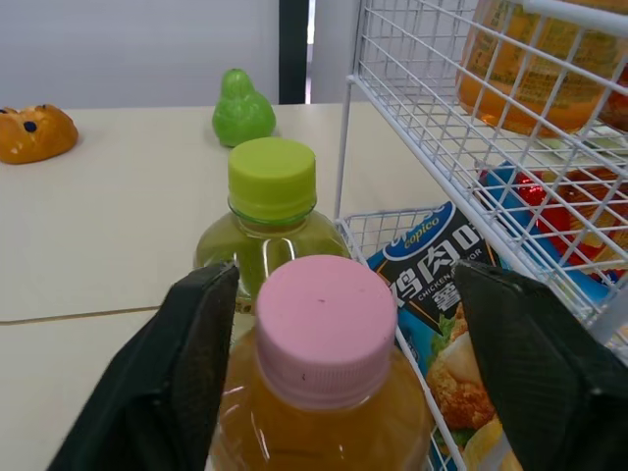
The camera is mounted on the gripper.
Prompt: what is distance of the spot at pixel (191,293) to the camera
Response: Somewhere near 8.1 cm.

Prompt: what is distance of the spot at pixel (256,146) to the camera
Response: Somewhere near 13.4 cm.

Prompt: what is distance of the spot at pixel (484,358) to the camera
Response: Somewhere near 8.9 cm.

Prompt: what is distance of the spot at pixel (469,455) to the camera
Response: Somewhere near 16.1 cm.

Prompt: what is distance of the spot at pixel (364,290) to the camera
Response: Somewhere near 8.3 cm.

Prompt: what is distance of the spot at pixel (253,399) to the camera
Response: Somewhere near 9.2 cm.

